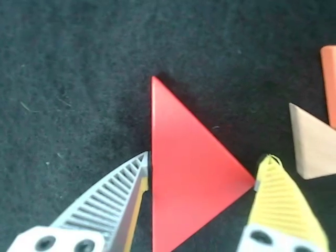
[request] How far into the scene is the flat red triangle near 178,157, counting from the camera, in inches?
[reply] Roughly 4.3 in from the viewpoint.
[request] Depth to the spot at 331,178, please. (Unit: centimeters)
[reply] It's roughly 11.2 cm from the lens.
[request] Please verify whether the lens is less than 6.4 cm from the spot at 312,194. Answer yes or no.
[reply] no
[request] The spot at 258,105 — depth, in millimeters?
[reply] About 102 mm.
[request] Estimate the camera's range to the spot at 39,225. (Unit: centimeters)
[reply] Approximately 12.9 cm.
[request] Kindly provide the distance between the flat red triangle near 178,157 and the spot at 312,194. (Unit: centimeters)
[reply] Best guess: 6.7 cm.
